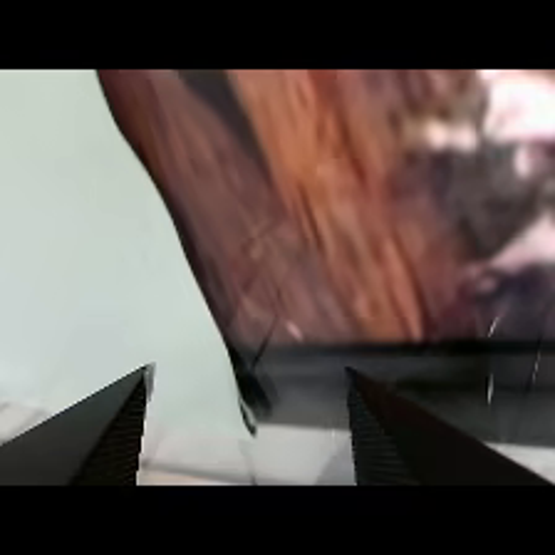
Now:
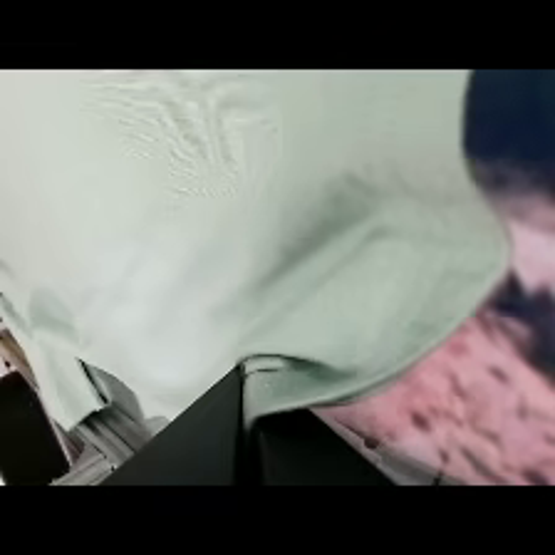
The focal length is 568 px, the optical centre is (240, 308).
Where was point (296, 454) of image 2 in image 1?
on the gripper
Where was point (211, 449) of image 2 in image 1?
on the gripper
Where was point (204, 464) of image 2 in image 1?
on the gripper
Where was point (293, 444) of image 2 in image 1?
on the gripper
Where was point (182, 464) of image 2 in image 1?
on the gripper
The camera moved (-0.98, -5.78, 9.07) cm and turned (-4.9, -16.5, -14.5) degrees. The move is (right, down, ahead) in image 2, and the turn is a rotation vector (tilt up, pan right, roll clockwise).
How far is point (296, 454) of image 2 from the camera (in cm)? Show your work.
In image 1: it moves with the camera, so can't triangulate
Estimated depth ≈ 11.3 cm
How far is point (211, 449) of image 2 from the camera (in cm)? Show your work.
In image 1: it moves with the camera, so can't triangulate
Estimated depth ≈ 11.5 cm
